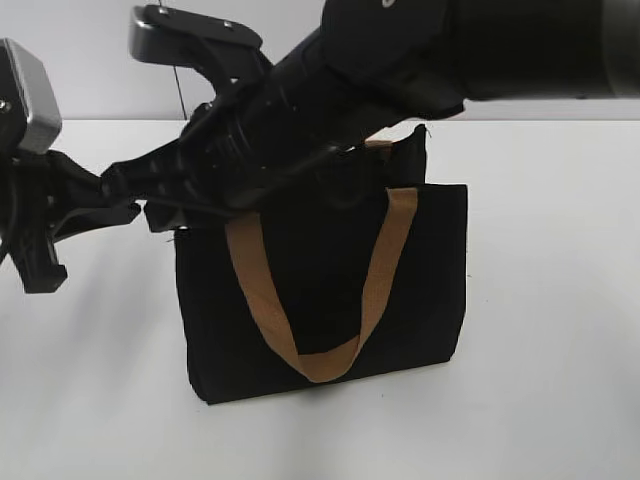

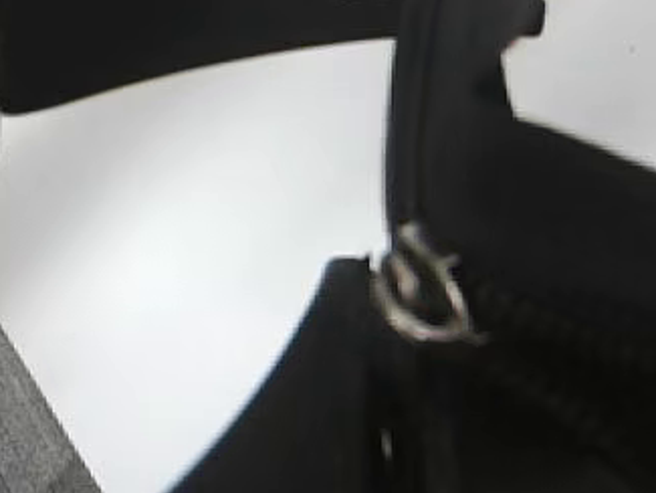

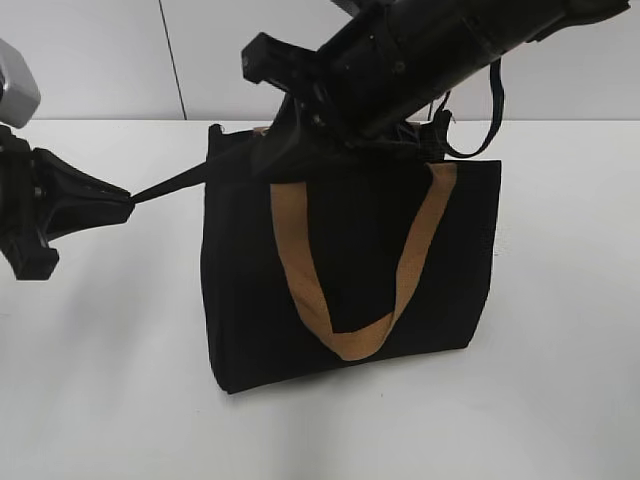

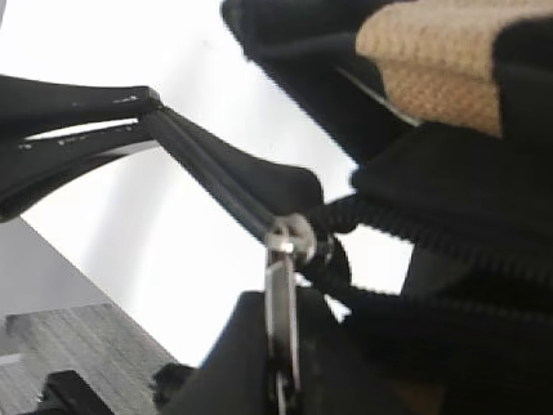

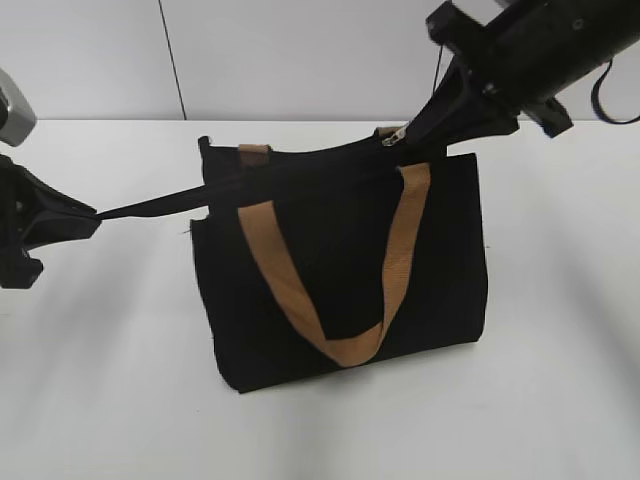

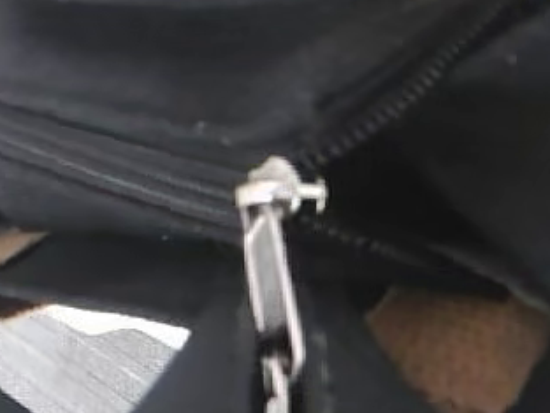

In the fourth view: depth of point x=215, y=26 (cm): 41.9
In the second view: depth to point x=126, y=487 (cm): 36.1
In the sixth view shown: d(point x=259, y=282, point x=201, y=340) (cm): 1.1
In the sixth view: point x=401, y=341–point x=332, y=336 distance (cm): 2.5
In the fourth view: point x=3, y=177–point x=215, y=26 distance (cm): 24.5
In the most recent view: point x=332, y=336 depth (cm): 9.5
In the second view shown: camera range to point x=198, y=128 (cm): 36.8
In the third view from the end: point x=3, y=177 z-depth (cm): 20.4
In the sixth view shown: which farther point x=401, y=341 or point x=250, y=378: point x=401, y=341
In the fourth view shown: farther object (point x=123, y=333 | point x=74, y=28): point x=123, y=333
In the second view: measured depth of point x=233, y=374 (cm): 34.7
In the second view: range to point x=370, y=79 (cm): 33.3
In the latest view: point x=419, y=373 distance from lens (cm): 11.5
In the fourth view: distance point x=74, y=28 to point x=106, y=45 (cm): 5.0
